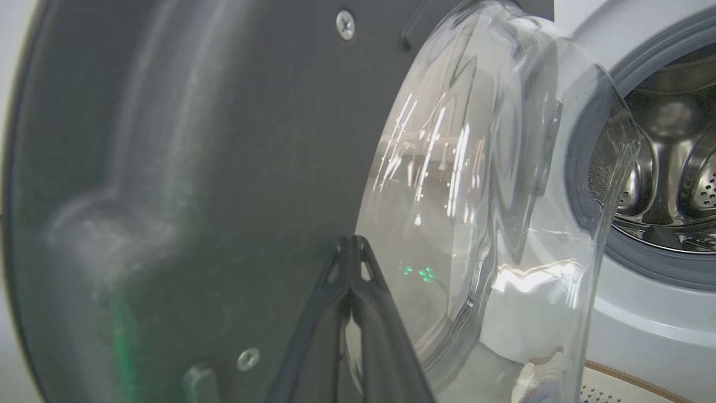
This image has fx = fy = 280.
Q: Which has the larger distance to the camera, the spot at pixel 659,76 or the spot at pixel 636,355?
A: The spot at pixel 636,355
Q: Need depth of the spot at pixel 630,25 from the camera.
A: 0.267 metres
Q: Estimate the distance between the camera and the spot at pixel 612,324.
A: 0.399 metres
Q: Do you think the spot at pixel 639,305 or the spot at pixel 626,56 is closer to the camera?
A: The spot at pixel 626,56
